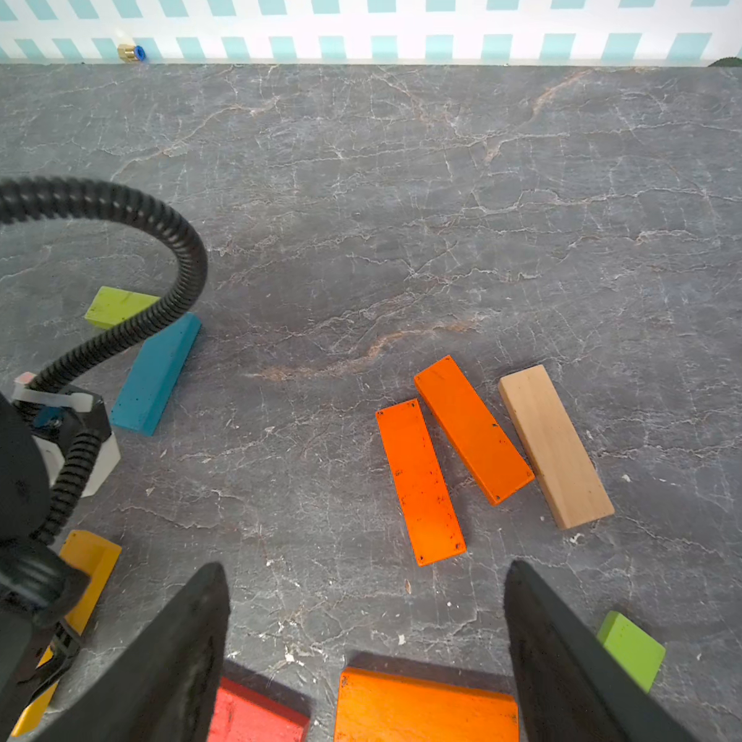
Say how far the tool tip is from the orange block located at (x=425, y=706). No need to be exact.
162 mm

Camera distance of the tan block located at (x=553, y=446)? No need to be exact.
252 mm

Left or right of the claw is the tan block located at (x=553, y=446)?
right

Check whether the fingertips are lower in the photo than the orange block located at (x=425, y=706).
no

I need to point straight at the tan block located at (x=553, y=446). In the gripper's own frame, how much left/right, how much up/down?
right: 112 mm, down: 69 mm

